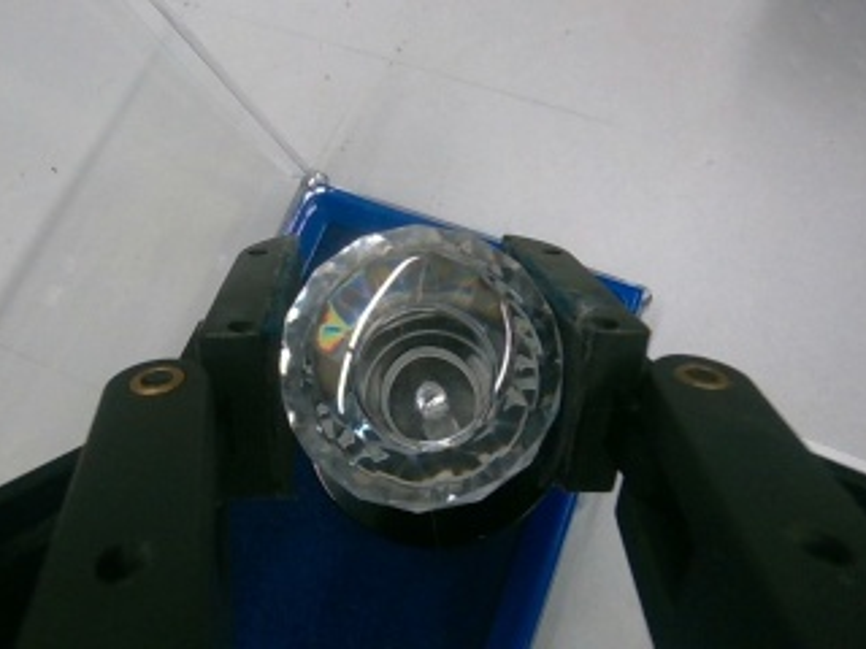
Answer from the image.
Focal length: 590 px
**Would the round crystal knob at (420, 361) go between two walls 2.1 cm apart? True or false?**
false

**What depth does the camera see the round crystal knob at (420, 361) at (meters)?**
0.088

